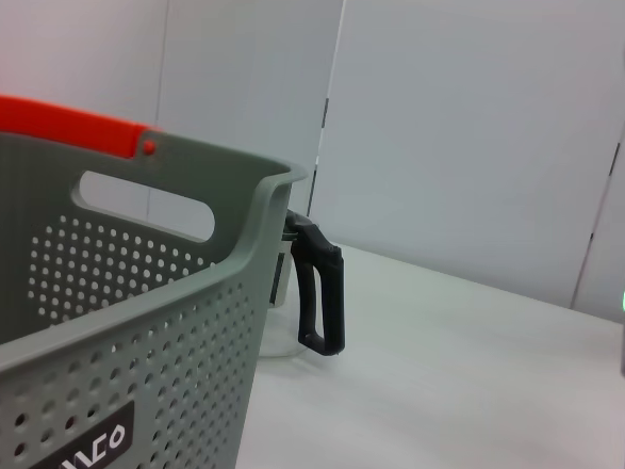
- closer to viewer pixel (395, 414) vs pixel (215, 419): pixel (215, 419)
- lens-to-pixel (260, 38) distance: 0.738 metres
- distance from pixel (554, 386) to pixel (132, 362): 0.482 metres
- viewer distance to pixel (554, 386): 0.614 metres
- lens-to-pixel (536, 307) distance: 0.835 metres
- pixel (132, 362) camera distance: 0.242 metres
